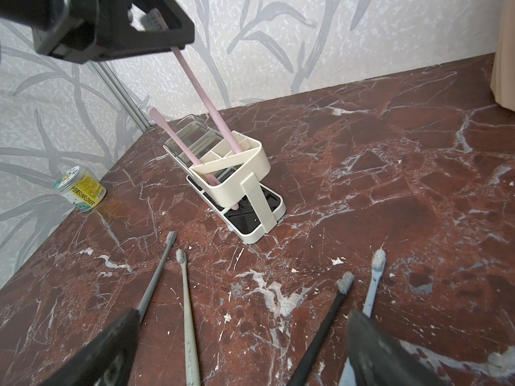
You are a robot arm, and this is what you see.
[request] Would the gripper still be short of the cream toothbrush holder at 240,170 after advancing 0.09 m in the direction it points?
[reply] Yes.
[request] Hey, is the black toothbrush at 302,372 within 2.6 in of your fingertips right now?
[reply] No.
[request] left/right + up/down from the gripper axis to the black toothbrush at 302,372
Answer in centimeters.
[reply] Right: 6 cm; down: 13 cm.
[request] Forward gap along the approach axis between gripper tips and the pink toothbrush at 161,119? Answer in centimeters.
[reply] 18 cm.
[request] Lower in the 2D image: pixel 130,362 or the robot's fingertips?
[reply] Pixel 130,362.
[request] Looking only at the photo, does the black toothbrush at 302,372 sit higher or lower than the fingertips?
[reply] Lower.
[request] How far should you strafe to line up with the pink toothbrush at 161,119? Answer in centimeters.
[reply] Left: 9 cm.
